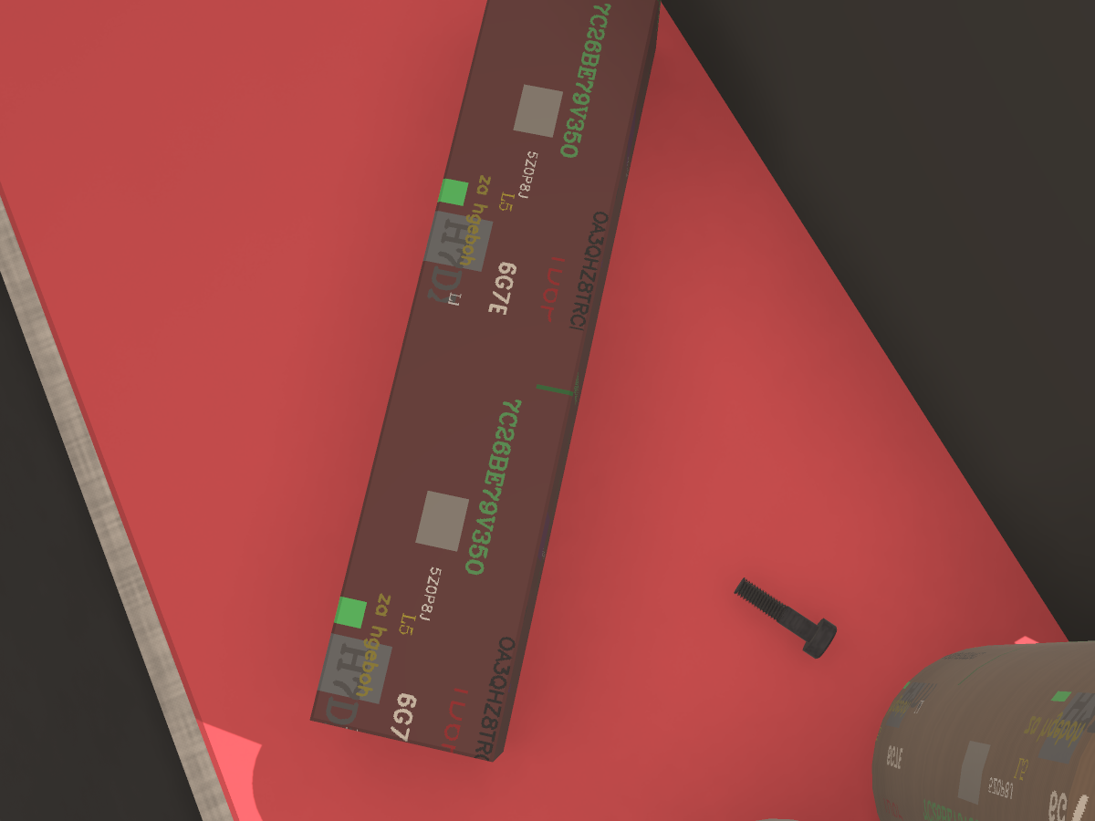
From the camera, how far is the bolt at (790, 619), in mm? A rough figure will do. Answer: It's roughly 304 millimetres from the lens.
how far away is pixel (985, 815) from the camera in this shot
Measure in mm. A rough figure will do. Answer: I'd say 212 millimetres.
i need the depth for the box at (490, 378)
Measure in mm. A rough figure will do. Answer: Looks like 289 millimetres.
Where along the depth axis is pixel (1043, 483), counting from the camera, in mm? A rough figure will do. Answer: 273 millimetres.
